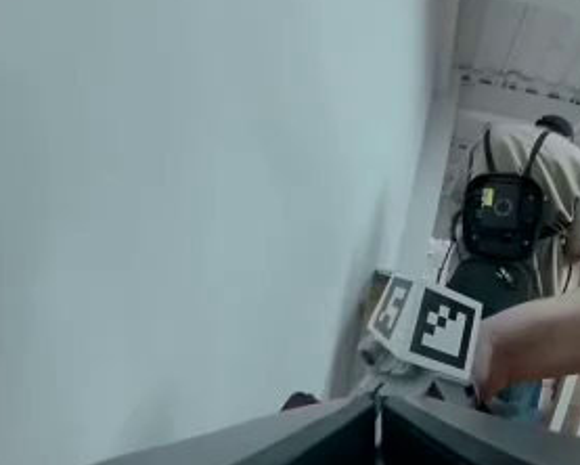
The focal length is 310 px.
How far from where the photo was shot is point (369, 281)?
1207 mm

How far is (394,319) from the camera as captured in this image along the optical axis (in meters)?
0.210

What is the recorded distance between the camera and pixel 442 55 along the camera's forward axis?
69.39 inches

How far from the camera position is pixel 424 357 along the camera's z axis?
18.3cm

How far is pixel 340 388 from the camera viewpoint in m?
1.042

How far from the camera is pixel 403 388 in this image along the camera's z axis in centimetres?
19.2

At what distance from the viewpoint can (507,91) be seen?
220.2cm
